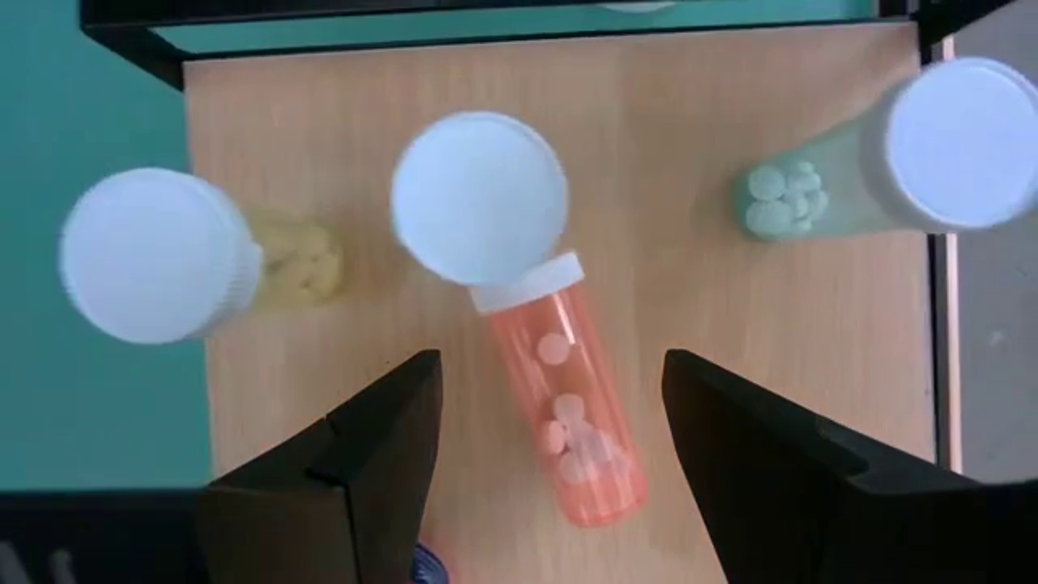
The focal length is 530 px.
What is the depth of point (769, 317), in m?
0.142
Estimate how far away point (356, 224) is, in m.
0.140
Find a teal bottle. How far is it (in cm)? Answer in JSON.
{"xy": [957, 146], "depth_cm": 8.0}
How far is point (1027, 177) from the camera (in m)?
0.079
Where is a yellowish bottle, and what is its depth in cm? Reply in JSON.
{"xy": [162, 257], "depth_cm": 7.7}
